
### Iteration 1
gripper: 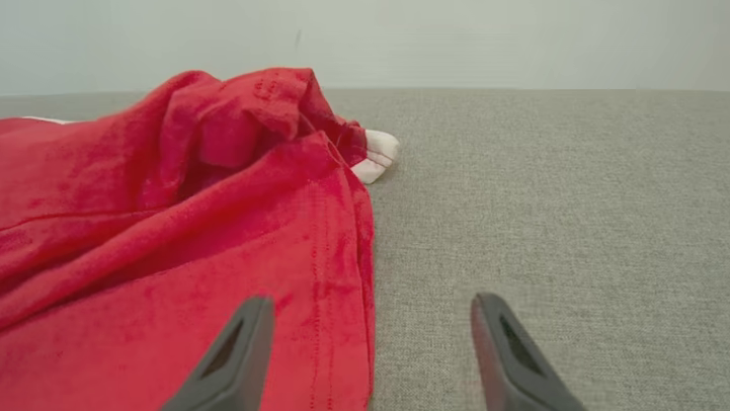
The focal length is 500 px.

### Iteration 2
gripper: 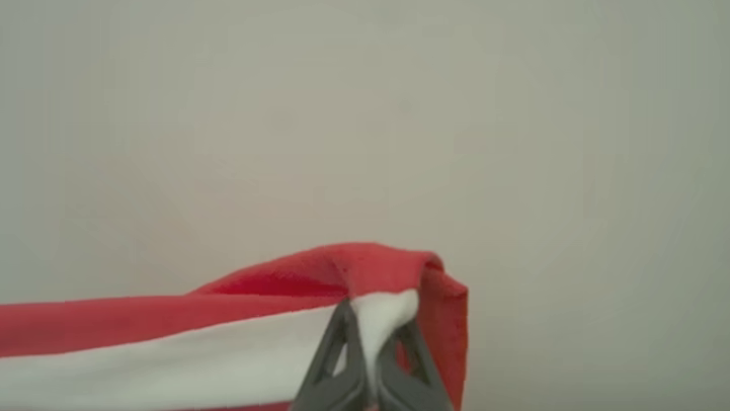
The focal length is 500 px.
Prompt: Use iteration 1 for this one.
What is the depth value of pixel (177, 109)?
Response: 22.3 cm

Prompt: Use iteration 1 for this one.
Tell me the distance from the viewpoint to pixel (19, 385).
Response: 17.2 cm

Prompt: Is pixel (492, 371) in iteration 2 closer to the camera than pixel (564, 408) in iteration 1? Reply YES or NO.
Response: NO

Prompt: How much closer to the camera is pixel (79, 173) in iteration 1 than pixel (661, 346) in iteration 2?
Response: 11.2 cm

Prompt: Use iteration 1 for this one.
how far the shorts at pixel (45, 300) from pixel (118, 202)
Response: 4.7 cm

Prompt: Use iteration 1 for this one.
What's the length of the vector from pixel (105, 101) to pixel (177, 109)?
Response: 26.3 cm

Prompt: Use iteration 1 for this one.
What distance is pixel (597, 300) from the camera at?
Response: 19.3 cm

